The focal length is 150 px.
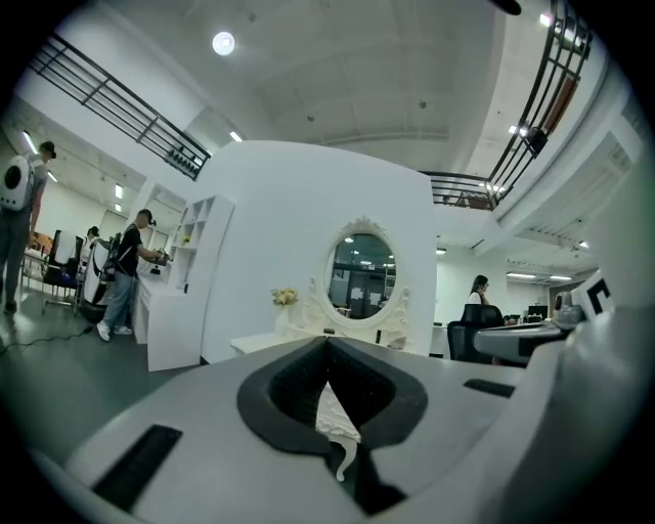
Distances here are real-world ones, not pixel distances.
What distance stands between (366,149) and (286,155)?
13.477ft

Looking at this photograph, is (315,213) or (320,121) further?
(320,121)

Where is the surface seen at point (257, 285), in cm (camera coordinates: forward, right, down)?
(122.4, -58.3, 19.6)

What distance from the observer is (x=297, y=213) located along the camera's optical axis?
4.145ft

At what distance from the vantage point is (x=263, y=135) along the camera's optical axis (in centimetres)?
413.6

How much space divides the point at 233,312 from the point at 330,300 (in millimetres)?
937

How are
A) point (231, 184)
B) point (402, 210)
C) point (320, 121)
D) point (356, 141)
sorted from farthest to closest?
1. point (356, 141)
2. point (320, 121)
3. point (231, 184)
4. point (402, 210)

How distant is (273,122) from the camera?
3.887 m

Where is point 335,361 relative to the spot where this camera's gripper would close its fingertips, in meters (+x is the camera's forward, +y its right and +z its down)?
(-0.015, -0.002, 0.015)

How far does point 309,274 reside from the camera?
1.079m

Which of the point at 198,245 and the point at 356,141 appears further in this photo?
the point at 356,141

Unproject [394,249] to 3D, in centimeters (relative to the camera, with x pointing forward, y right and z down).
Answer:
(90.9, 41.7, -7.7)

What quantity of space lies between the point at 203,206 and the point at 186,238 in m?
0.451

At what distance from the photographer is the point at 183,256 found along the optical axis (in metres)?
1.446

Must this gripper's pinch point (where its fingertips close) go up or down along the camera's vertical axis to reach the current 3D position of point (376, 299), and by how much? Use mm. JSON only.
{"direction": "down", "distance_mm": 176}

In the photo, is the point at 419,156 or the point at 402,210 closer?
the point at 402,210

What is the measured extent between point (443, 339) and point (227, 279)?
13.682 feet

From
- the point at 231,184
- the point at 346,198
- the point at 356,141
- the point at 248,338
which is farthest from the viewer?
the point at 356,141

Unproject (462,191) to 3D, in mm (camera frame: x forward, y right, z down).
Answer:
(2613, 2992, -1551)

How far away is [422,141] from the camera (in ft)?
11.497

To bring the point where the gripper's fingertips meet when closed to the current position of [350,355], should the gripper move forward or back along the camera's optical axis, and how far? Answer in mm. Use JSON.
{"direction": "back", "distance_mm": 29}

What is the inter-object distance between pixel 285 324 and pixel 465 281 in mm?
4155

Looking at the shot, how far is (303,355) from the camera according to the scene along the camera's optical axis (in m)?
0.082

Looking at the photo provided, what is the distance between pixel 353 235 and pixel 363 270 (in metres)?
0.254

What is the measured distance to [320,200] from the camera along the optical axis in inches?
47.93

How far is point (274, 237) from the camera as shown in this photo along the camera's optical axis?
1.280 meters

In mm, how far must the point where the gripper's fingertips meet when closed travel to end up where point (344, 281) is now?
892
